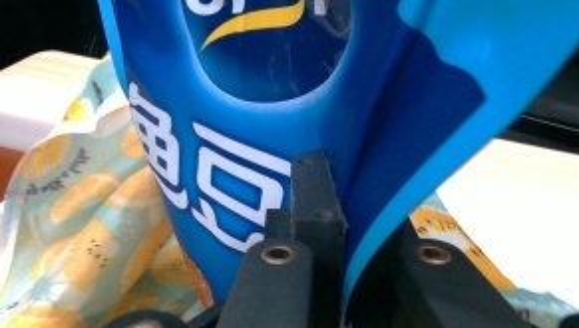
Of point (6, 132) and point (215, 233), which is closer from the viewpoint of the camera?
point (215, 233)

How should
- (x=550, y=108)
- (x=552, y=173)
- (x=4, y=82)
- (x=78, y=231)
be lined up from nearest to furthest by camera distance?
(x=78, y=231) < (x=552, y=173) < (x=4, y=82) < (x=550, y=108)

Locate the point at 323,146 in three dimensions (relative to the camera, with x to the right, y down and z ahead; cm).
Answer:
(0.8, -0.4, 10.4)

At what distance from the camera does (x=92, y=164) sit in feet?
0.67

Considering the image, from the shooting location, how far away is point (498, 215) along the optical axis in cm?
30.9

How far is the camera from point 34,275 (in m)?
0.18

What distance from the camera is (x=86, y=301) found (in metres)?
0.18

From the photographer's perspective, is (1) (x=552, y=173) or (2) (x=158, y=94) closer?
(2) (x=158, y=94)

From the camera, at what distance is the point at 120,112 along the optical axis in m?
0.21

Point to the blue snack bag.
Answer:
(291, 90)

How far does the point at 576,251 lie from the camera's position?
0.28m

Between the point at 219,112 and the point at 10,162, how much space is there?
0.776ft

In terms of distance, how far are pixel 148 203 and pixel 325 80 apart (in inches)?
5.17

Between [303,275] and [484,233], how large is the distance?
0.27m

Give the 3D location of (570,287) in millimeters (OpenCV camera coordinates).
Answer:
(170, 75, 259)

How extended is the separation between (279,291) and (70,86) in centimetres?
53.3

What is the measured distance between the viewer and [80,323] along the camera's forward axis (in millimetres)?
181

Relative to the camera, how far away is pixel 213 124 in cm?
12.6
